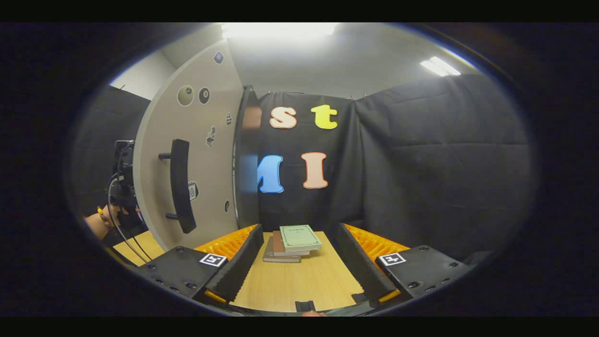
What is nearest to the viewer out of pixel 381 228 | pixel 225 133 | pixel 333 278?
pixel 225 133

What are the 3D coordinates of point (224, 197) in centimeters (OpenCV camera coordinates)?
(-18.9, 8.2, 34.9)

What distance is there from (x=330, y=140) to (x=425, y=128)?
626 millimetres

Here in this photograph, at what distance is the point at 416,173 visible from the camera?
22.94 inches

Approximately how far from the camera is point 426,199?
1.704 ft

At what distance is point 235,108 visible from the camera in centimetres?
39.9

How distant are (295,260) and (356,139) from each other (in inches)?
35.63

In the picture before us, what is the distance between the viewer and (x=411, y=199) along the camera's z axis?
0.597 m

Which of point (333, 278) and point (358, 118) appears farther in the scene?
point (358, 118)

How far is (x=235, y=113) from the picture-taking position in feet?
1.349

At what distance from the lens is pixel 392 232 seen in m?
0.668

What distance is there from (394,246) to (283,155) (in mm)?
917

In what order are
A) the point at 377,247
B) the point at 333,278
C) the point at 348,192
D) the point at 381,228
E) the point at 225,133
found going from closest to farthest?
the point at 377,247, the point at 225,133, the point at 333,278, the point at 381,228, the point at 348,192

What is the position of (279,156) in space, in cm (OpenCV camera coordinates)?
(-12.6, -9.0, 96.6)

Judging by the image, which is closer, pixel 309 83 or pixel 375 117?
pixel 375 117

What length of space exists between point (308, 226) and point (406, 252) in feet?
2.679

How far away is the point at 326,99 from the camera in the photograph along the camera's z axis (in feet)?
3.487

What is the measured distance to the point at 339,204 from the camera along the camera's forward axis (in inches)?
38.93

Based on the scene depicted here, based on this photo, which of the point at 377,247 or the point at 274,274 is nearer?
the point at 377,247

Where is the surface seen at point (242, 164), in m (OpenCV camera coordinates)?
(-0.181, -0.015, 0.466)

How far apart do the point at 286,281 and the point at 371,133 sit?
1.000 meters

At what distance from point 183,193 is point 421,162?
2.695 feet

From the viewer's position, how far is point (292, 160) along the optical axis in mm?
978
